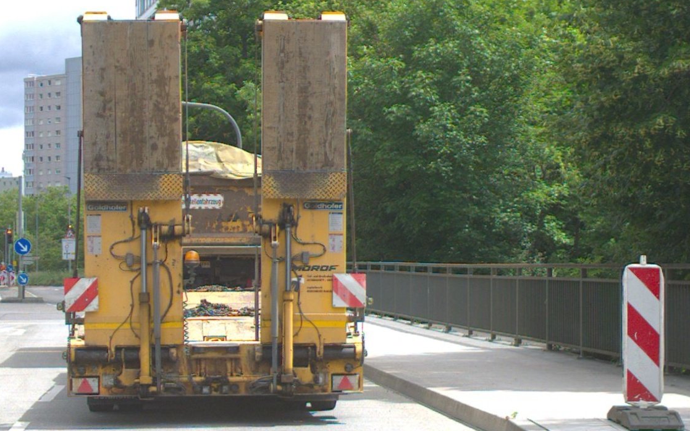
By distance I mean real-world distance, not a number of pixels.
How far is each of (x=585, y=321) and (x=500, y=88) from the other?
27072 mm

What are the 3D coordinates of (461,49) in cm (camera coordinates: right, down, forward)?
(292, -414, 5320)

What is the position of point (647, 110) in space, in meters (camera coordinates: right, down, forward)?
(3.24, -1.12, 22.86)

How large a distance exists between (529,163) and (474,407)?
1399 inches

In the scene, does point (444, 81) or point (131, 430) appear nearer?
point (131, 430)

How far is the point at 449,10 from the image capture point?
55.5 meters

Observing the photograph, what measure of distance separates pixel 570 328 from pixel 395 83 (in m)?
26.0

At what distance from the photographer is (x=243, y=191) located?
28.8 metres

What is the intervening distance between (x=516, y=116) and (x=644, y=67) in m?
32.5

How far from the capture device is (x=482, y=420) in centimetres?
1834

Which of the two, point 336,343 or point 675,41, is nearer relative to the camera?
point 336,343

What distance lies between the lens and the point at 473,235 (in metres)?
54.3

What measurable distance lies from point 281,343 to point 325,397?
0.60m

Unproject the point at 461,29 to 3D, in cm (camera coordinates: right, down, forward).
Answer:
(301, -476, 5494)

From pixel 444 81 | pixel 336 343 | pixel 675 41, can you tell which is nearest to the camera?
pixel 336 343

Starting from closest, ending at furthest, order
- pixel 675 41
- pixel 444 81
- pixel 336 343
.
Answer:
pixel 336 343, pixel 675 41, pixel 444 81

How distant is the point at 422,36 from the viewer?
179 feet

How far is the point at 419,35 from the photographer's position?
2153 inches

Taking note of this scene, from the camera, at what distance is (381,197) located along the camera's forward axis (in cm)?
5694

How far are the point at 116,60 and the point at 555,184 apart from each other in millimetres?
39312

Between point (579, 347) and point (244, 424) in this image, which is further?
point (579, 347)

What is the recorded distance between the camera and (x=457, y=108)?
51980mm

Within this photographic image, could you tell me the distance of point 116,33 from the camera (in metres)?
17.5
